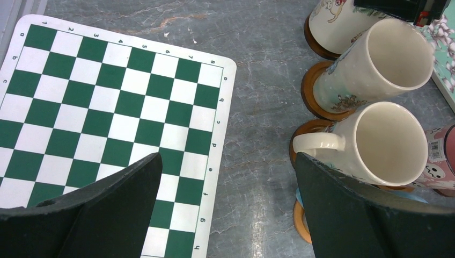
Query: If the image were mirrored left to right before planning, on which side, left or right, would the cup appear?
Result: left
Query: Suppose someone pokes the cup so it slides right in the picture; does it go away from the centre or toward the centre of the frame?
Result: away from the centre
